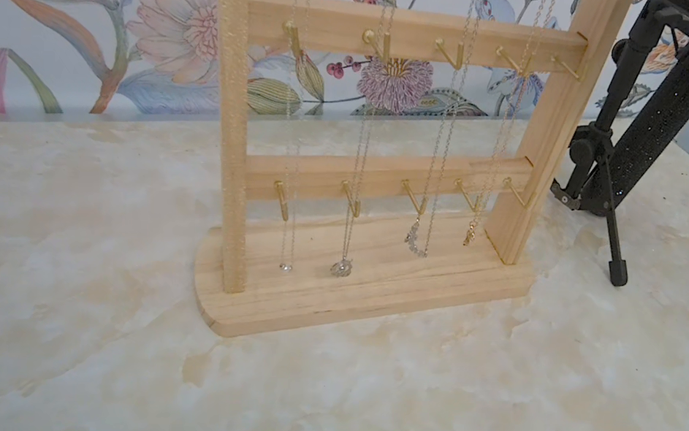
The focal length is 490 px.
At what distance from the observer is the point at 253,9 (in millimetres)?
241

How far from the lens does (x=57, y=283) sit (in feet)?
1.128

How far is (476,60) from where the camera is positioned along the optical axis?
0.883ft

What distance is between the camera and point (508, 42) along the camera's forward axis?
0.268 meters

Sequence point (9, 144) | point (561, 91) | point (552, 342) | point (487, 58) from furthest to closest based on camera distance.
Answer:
point (9, 144)
point (552, 342)
point (561, 91)
point (487, 58)

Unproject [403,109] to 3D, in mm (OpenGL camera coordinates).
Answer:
(74, 119, -591)

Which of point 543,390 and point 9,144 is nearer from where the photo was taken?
point 543,390

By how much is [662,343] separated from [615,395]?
0.077m

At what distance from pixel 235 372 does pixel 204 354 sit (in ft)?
0.073

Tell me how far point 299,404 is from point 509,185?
192 millimetres

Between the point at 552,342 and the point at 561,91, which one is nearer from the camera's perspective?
the point at 561,91

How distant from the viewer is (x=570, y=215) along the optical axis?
0.460 metres

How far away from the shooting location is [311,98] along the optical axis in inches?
21.78

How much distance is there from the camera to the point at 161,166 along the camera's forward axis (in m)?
0.440

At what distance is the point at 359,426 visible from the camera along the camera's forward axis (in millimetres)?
286

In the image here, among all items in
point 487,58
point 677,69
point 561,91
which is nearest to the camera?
point 487,58

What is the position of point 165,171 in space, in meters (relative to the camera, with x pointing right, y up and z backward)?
(-0.138, 0.033, -0.435)

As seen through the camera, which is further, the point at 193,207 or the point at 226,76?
the point at 193,207

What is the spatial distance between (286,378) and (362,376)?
46 millimetres

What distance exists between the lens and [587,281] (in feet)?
1.291

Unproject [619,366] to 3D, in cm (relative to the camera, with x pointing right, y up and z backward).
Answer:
(20.2, -10.5, -33.0)

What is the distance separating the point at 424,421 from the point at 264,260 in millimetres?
149

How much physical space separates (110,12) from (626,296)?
1.623 feet
